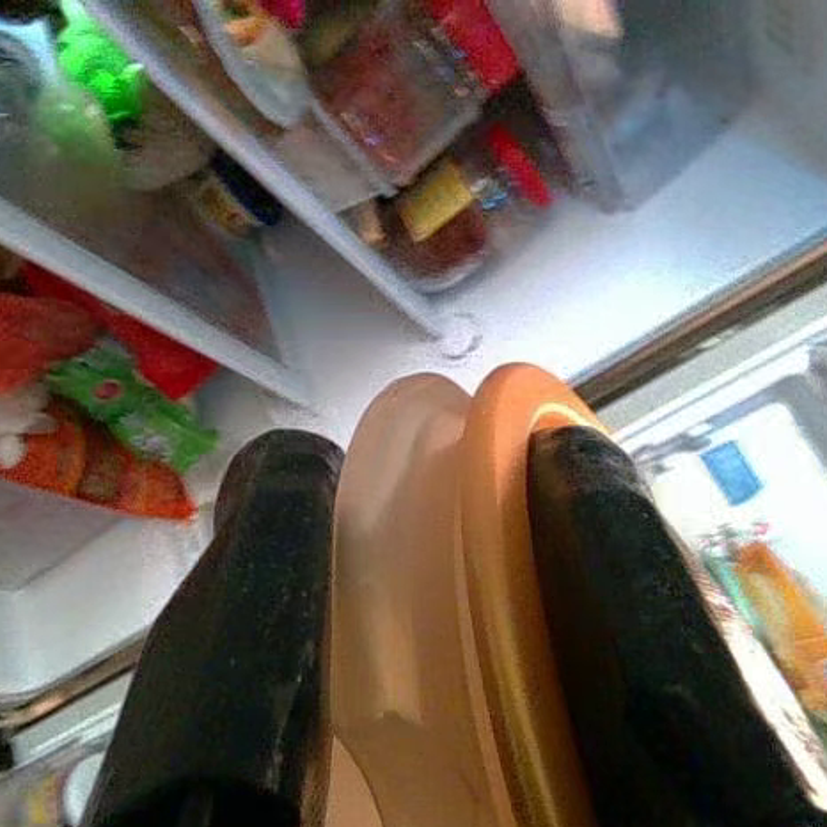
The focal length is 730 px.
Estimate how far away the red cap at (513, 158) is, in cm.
60.6
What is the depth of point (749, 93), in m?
0.58
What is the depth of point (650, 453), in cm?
56.7
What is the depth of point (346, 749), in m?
0.08
